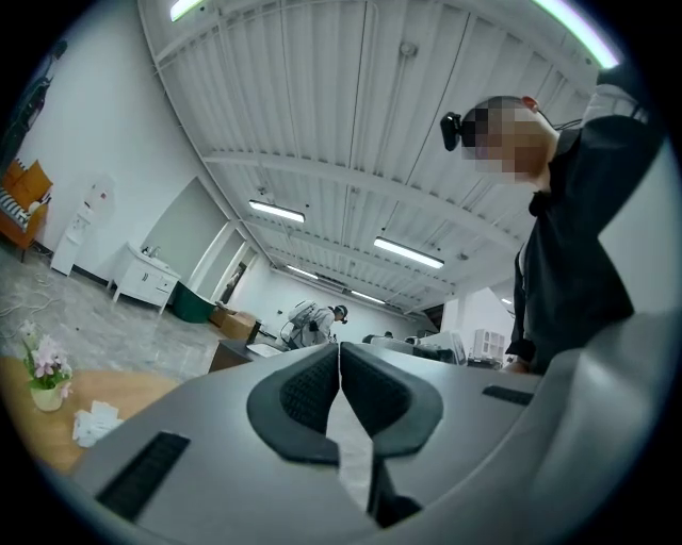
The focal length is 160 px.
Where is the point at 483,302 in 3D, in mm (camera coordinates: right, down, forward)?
(3169, 805, 2773)

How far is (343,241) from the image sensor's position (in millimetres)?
3446

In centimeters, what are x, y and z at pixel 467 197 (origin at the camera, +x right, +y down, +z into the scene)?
(153.4, -82.1, 152.6)

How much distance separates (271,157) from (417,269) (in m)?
3.486

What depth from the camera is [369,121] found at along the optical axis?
1.243 meters

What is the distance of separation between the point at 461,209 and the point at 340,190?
166.8cm

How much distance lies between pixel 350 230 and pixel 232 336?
3474 millimetres

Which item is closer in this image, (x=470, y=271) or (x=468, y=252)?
(x=468, y=252)

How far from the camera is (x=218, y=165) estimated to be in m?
2.381

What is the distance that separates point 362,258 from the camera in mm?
3544

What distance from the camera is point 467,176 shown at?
51.80 inches

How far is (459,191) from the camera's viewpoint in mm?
1511

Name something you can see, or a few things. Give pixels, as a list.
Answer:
- pack [94,423]

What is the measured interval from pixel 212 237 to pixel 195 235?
52.0cm

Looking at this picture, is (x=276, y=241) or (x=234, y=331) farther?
(x=276, y=241)

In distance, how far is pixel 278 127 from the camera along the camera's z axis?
1537 millimetres

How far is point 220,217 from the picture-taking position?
11.011 ft
